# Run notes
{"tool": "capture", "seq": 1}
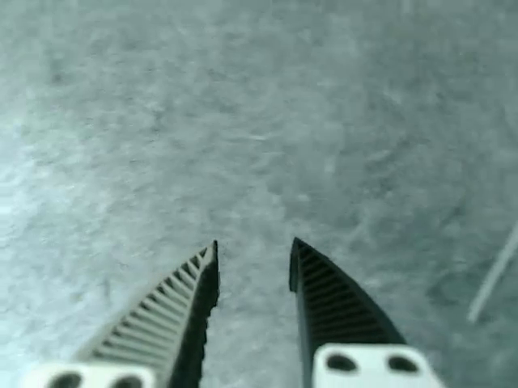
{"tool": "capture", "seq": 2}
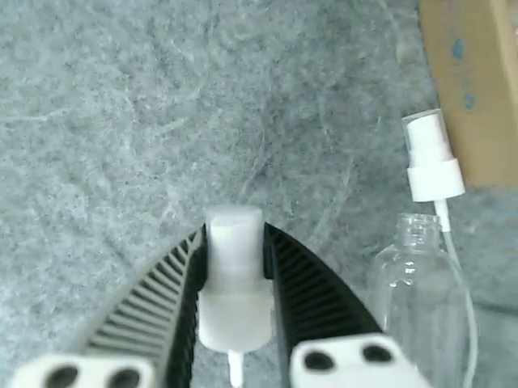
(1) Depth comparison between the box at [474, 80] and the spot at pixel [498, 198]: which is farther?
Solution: The spot at pixel [498, 198].
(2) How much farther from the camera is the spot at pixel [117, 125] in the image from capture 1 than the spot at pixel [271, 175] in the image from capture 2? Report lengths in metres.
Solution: 0.035 m.
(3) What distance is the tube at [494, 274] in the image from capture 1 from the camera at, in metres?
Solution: 0.179 m.
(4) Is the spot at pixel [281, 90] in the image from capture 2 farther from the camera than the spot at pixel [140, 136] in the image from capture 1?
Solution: Nope.
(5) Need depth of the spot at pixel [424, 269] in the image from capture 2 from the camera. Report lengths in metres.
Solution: 0.186 m.
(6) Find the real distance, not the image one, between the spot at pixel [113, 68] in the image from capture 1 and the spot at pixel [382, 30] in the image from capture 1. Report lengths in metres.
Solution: 0.161 m.
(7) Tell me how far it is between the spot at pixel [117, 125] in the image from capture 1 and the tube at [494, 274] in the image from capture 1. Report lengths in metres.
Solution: 0.220 m.
